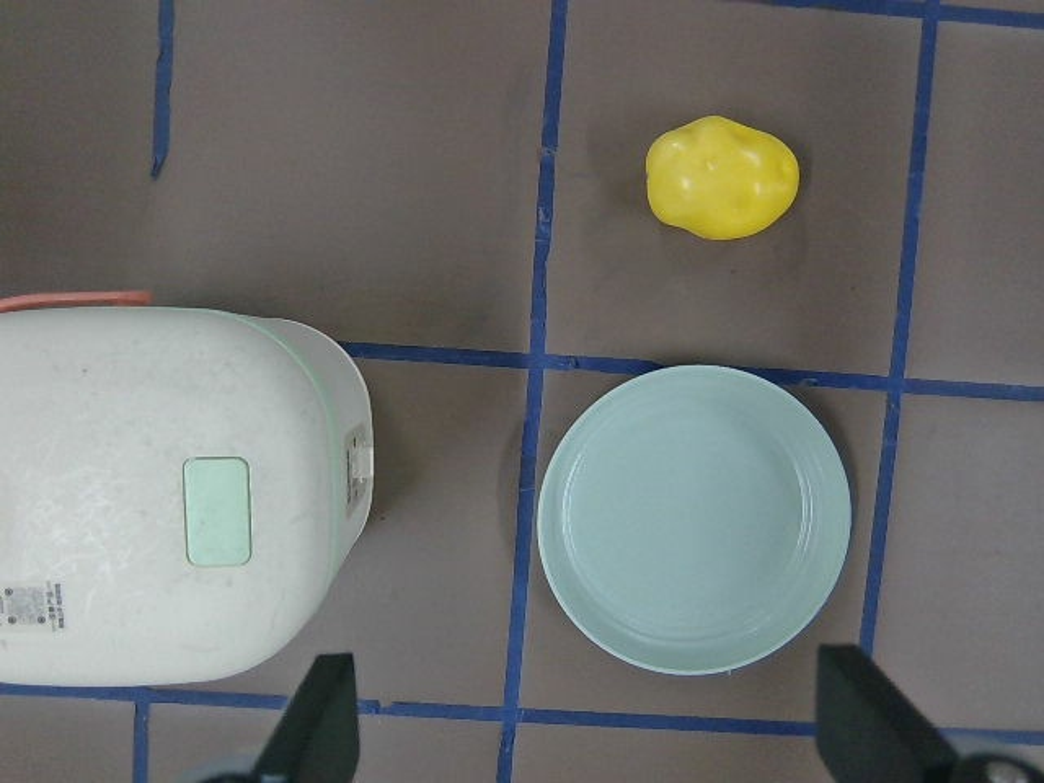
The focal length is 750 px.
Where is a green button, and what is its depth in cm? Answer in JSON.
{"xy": [216, 480], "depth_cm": 30.7}
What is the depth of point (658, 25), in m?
0.480
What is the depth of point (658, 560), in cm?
49.8
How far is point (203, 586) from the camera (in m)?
0.311
